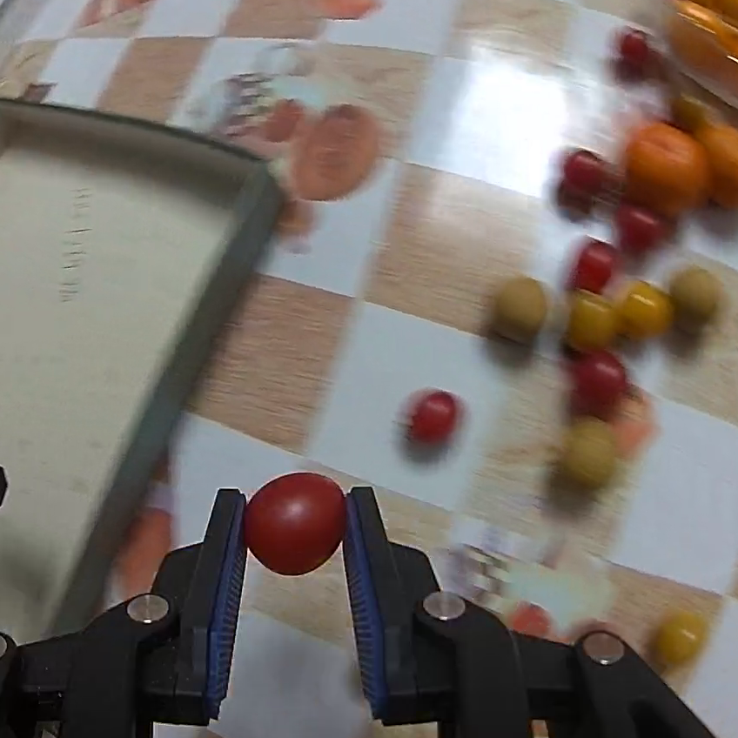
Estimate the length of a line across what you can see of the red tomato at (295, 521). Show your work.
True size ≈ 2.3 cm
Opposite edges: (295, 472), (295, 576)
Size in pixels = 576 - 472 = 104 px
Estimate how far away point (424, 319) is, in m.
0.203
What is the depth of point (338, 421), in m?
0.206
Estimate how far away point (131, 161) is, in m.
0.251
